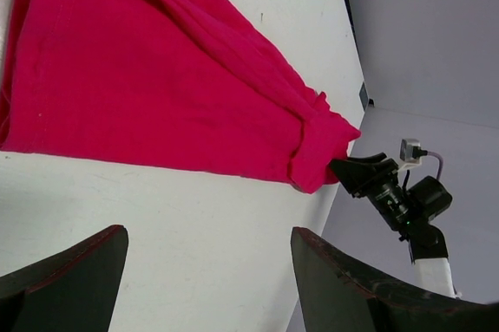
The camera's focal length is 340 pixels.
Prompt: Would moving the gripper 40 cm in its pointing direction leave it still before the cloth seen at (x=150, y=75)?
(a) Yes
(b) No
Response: (b)

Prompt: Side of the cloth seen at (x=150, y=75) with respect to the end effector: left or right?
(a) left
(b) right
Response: (a)

